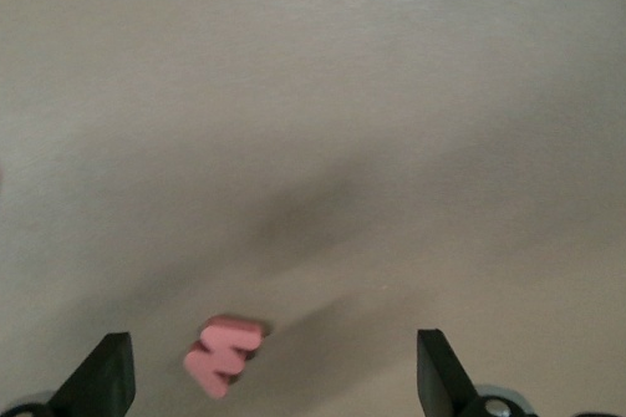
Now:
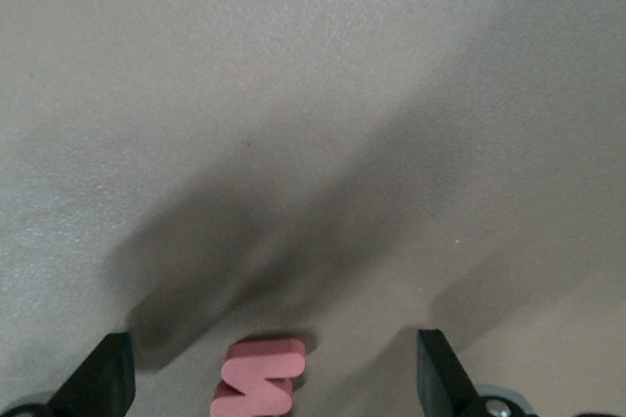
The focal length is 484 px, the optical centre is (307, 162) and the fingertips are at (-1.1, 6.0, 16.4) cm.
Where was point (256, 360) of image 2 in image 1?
[227, 331]
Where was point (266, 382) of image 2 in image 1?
[230, 349]
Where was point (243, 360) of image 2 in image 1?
[218, 329]
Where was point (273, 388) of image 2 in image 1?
[233, 354]
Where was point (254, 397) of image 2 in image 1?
[218, 357]
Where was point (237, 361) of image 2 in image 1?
[213, 329]
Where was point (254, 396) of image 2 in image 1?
[218, 356]
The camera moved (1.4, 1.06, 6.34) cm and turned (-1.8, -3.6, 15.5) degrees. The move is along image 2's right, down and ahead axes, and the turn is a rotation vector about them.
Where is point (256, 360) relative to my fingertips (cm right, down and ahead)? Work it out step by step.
Match in image 1: (227, 331)
Lens distortion: small
Without the rotation = (227, 331) rotated by (1.8, 3.6, -15.5) degrees = (303, 324)
Shift in x = 303 - 256 = 47 px
Pixels from centre = 303 - 307 = -4 px
Depth = (focal length × move right - pixels from centre × move ahead) / shift = (484 × 1.4 - (-4) × 6.34) / 47 = (677.6 - (-25.36)) / 47 = 702.96 / 47 = 15.0 cm
Right of the camera = (x - centre x) × depth / focal length = (256 - 307) × 15.0 / 484 = -1.6 cm
Down from the camera = (y - centre y) × depth / focal length = (360 - 162) × 15.0 / 484 = 6.1 cm
Offset = (right, down, depth) - fingertips = (-1.6, 6.1, 15.0) - (-1.1, 6.0, 16.4) = (-0.5, 0.1, -1.4) cm
Between the fingers? yes
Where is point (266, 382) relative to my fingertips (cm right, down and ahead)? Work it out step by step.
Match in image 1: (230, 349)
Lens distortion: small
Without the rotation = (230, 349) rotated by (1.8, 3.6, -15.5) degrees = (311, 341)
Shift in x = 311 - 266 = 45 px
Pixels from centre = 311 - 307 = 4 px
Depth = (focal length × move right - pixels from centre × move ahead) / shift = (484 × 1.4 - 4 × 6.34) / 45 = (677.6 - 25.36) / 45 = 652.24 / 45 = 14.5 cm
Right of the camera = (x - centre x) × depth / focal length = (266 - 307) × 14.5 / 484 = -1.2 cm
Down from the camera = (y - centre y) × depth / focal length = (382 - 162) × 14.5 / 484 = 6.6 cm
Offset = (right, down, depth) - fingertips = (-1.2, 6.6, 14.5) - (-1.1, 6.0, 16.4) = (-0.1, 0.6, -1.9) cm
Between the fingers? yes
